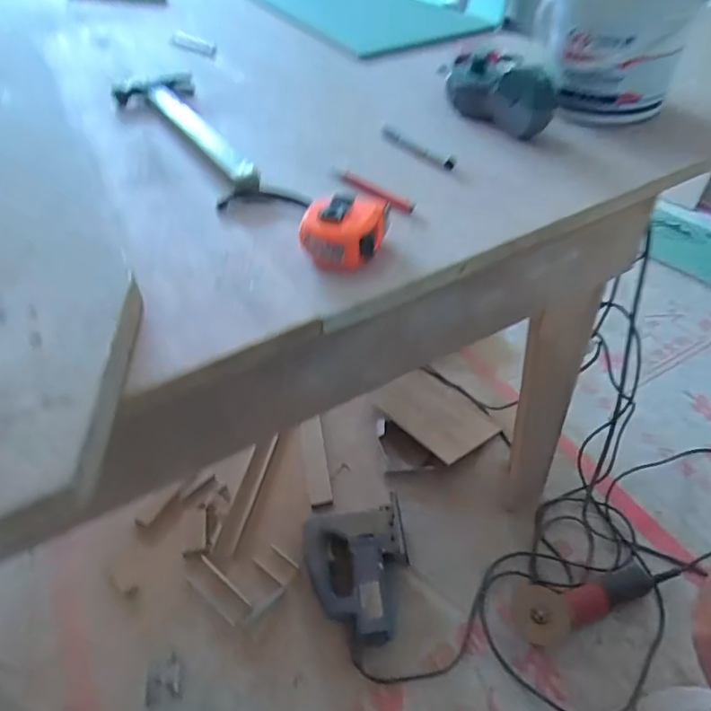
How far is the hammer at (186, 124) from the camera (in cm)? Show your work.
Edge pixels: (115, 85), (259, 183)
Real size across the line of sight ≈ 21.6 cm
Apparent size = √((259 - 115)² + (183 - 85)²) = 174 px
Focal length ≈ 530 px
Distance from the camera = focal length · real size / apparent size = 530 · 21.6 / 174 = 65.8 cm
